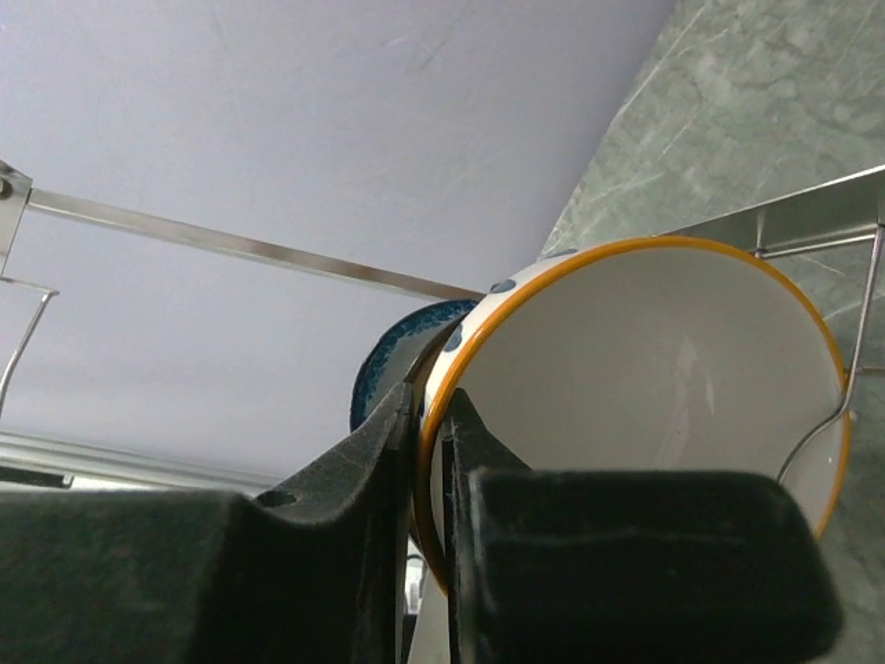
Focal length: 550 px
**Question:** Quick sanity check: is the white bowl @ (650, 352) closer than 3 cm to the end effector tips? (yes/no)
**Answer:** no

